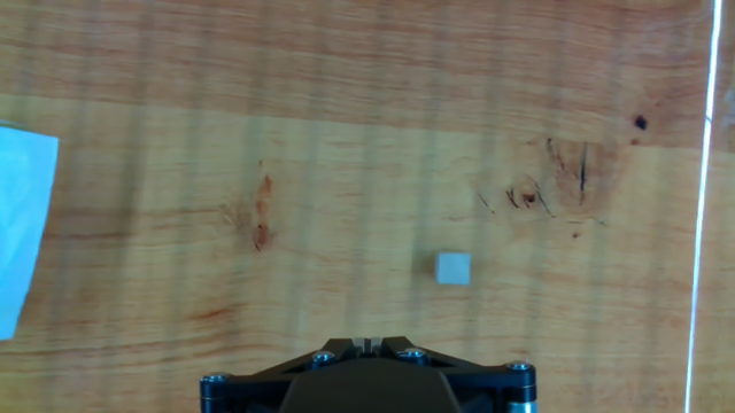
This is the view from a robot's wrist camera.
the point at <107, 176> distance from viewpoint: 35.3cm
camera range to the point at <326, 170>: 35.3cm
the point at <710, 218> ↔ the point at <132, 142> distance: 39.4cm
the point at <710, 218> depth estimate: 35.0cm
estimated depth of the point at <489, 363>: 34.9cm
camera-to-point at <322, 340> distance: 35.0cm
depth at the point at <240, 179>: 35.2cm
